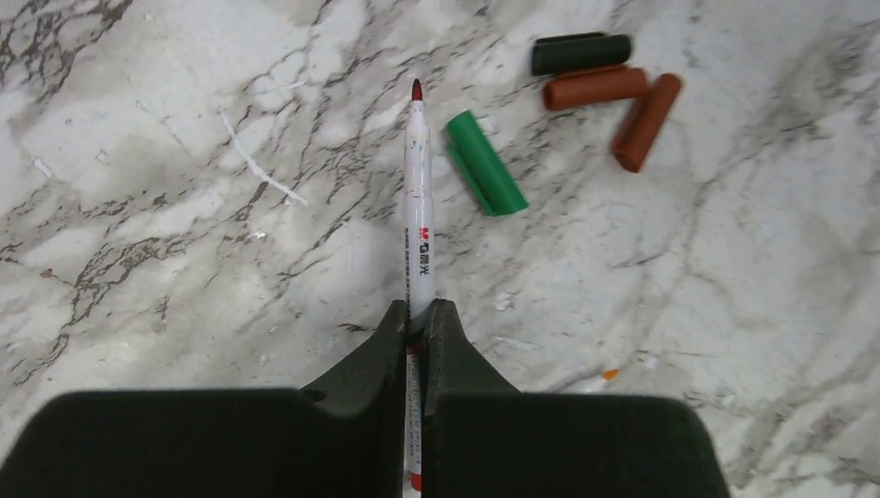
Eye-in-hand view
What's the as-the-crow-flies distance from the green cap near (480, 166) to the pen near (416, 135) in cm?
4

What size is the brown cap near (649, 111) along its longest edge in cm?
4

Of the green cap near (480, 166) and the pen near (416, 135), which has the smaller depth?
pen

